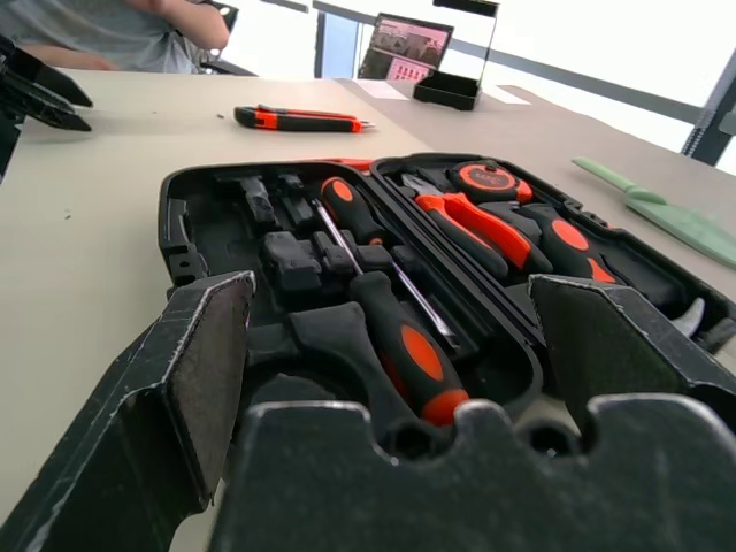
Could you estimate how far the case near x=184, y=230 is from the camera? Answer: 24.8 cm.
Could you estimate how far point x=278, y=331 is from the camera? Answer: 20.5 cm.
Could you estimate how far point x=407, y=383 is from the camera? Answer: 18.4 cm.
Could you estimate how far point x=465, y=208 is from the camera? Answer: 31.9 cm.
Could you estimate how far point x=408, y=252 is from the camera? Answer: 26.6 cm.
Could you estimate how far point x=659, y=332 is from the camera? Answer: 6.5 cm.
